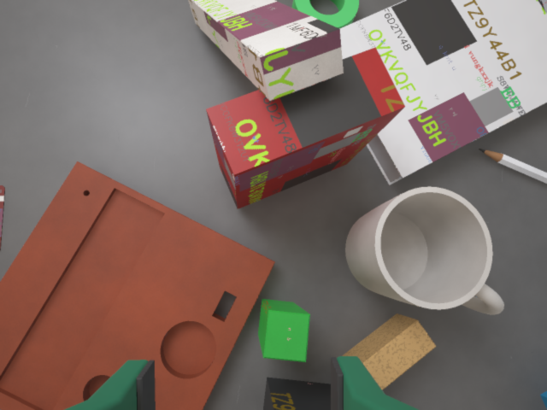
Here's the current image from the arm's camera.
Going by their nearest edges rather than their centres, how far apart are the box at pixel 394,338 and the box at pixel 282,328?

4.1 cm

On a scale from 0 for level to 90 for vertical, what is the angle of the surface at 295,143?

0 deg

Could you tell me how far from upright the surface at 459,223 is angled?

1 deg

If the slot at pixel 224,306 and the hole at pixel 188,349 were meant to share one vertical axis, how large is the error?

3.9 cm

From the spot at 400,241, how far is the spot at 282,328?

14.0 cm

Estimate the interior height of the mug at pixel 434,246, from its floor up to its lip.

7.1 cm

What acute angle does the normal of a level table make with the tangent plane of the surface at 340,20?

89 deg

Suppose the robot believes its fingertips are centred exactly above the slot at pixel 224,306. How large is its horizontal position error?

2.1 cm

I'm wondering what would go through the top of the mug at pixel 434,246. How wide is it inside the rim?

7.0 cm

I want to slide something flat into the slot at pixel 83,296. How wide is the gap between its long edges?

4.3 cm

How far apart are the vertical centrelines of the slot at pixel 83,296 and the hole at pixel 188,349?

8.5 cm

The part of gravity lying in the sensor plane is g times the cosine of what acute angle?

79 deg

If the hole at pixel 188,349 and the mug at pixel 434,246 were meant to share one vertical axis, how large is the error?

17.4 cm

